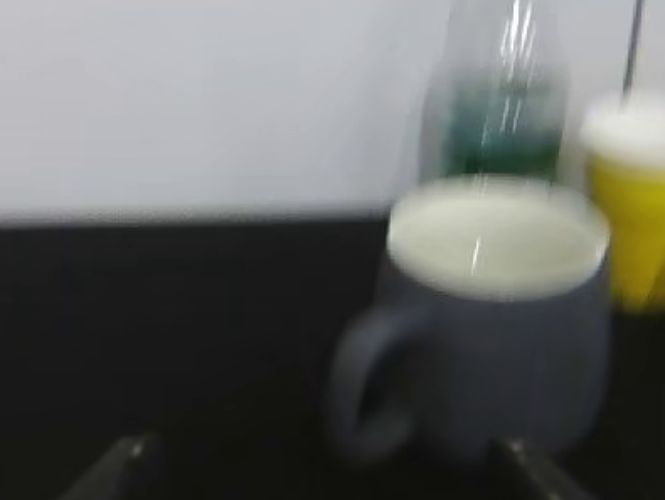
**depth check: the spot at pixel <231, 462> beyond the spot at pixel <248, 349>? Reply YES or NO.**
NO

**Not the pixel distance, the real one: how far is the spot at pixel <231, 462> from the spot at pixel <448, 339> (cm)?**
9.5

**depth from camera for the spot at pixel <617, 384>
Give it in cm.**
34.3

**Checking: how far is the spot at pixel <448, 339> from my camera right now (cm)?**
28.3

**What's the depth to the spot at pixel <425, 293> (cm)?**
28.3

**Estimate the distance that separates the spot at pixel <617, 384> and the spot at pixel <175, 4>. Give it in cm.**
29.6

